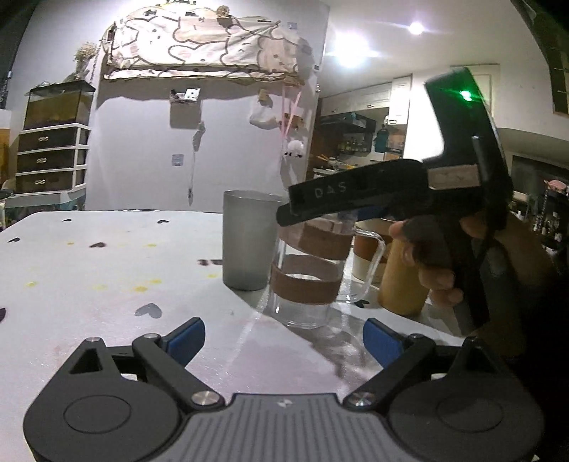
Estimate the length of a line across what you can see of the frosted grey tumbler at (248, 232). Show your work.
Physical size: about 12.4 cm
Endpoints: (238, 289), (256, 191)
Size in the image = sqrt((256 - 238)^2 + (289 - 191)^2) = 100 px
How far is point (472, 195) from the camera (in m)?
0.111
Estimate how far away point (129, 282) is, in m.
0.282
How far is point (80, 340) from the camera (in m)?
0.173
